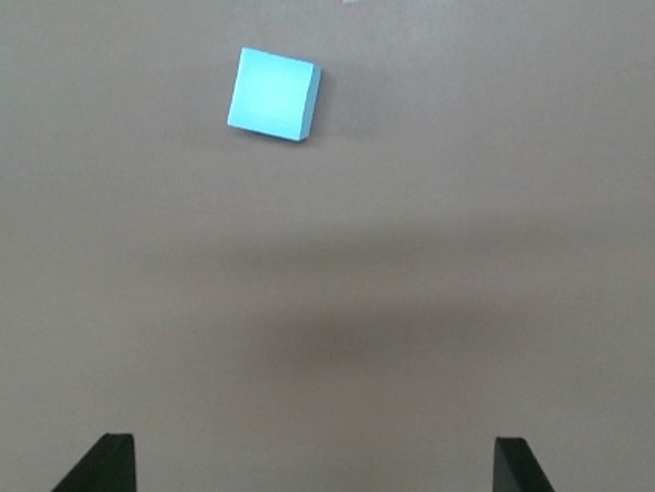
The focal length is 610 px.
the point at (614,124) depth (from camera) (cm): 51
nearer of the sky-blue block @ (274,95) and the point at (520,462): point at (520,462)
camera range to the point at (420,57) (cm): 51
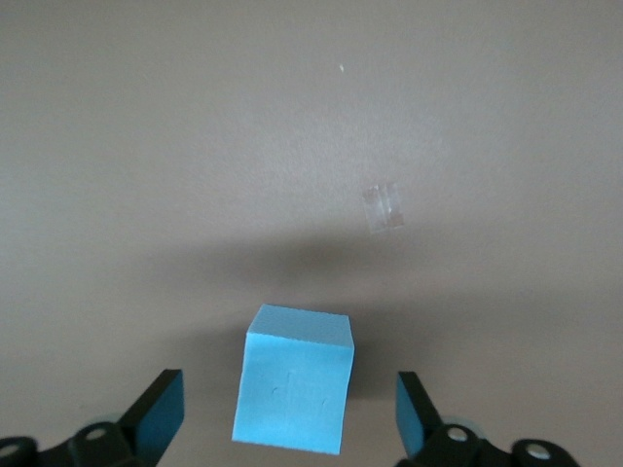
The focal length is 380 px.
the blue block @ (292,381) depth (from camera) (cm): 21
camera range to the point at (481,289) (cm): 25
